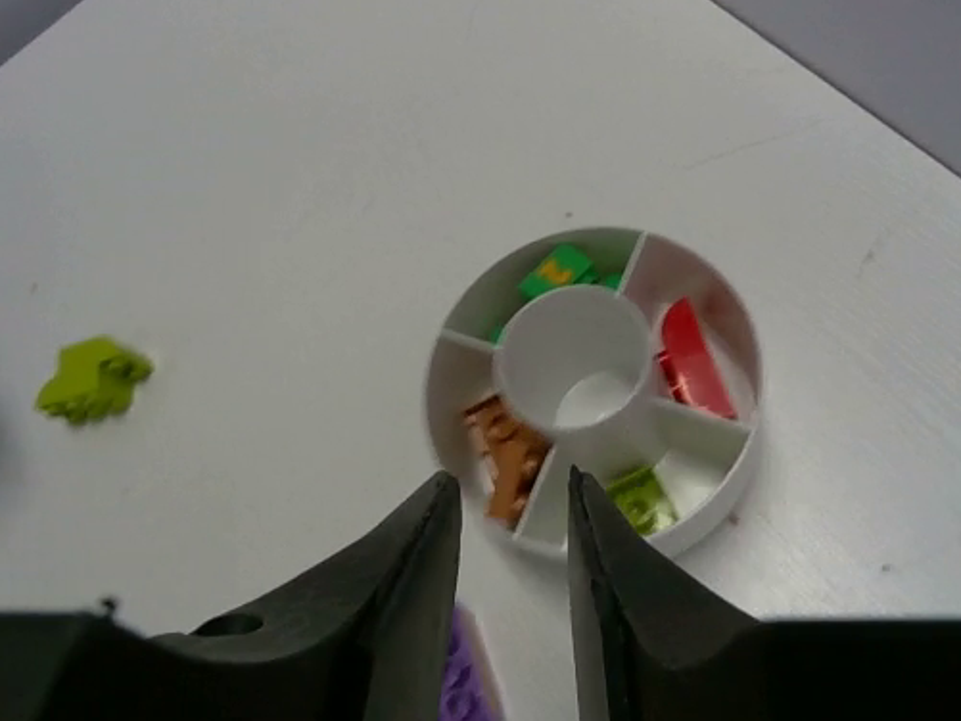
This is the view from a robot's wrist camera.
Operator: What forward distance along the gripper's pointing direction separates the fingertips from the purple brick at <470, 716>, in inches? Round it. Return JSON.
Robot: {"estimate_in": 1}
